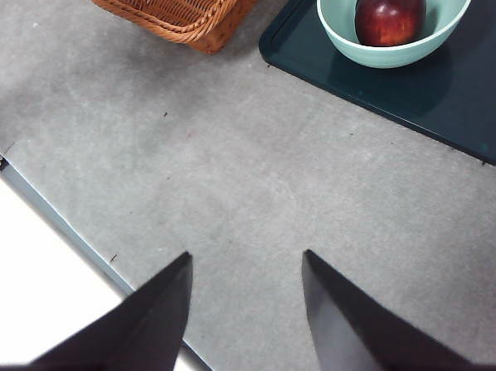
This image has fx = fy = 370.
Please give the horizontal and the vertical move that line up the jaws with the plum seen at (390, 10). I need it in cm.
11.6 centimeters right / 8.6 centimeters up
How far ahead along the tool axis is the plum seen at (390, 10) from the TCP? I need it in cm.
roughly 22.5 centimeters
